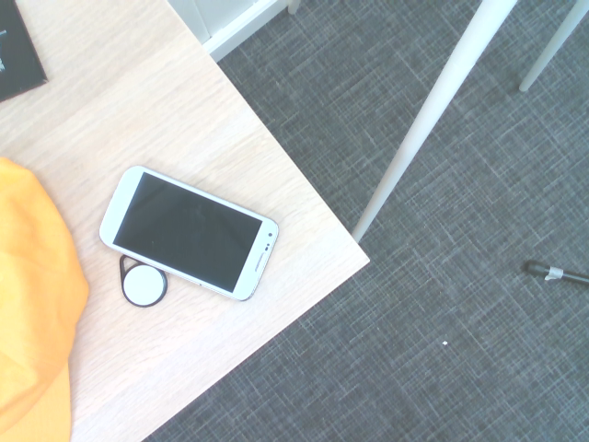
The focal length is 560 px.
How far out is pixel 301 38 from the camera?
3.616 feet

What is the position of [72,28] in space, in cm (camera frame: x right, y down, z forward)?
(-16.9, -14.2, 42.7)

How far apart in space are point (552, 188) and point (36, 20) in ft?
3.15

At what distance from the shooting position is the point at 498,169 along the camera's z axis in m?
1.09

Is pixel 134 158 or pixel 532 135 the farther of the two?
pixel 532 135

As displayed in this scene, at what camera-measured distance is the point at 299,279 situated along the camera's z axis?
1.355 feet

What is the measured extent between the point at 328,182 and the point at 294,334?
0.988 feet

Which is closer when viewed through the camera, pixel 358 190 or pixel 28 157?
pixel 28 157

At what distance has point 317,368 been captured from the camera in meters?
1.07

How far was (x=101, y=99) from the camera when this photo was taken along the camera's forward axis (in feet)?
1.39

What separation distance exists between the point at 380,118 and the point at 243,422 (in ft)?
2.10

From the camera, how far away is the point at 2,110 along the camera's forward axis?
0.42 meters

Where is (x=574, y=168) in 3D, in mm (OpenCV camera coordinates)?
(539, -92, 1090)

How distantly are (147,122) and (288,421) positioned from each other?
797 mm

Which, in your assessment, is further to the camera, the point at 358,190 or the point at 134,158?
the point at 358,190

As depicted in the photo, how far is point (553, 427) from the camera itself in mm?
1063

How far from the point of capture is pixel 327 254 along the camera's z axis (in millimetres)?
413

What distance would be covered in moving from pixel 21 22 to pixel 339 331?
2.618 feet

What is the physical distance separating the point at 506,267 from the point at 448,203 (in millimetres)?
164

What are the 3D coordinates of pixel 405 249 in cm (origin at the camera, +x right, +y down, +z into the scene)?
(21.2, 6.5, 108.1)

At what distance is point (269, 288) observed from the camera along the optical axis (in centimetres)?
41.3
